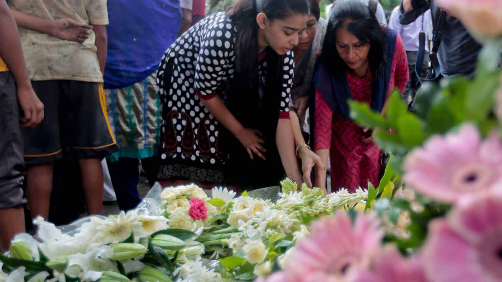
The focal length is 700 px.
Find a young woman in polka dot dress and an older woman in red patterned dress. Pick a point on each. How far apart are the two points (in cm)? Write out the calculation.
Young woman in polka dot dress: at (235, 95), depth: about 284.7 cm
Older woman in red patterned dress: at (357, 80), depth: about 304.4 cm
Difference across the image: about 50.3 cm
Depth difference = 304.4 - 284.7 = 19.7 cm
Distance = sqrt(difference across the image^2 + depth difference^2) = sqrt(50.3^2 + 19.7^2) = 54.0 cm
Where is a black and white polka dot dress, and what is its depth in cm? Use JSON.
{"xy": [205, 81], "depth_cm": 277.3}
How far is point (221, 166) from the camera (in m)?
2.952
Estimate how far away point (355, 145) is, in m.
3.057
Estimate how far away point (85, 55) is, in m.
2.816
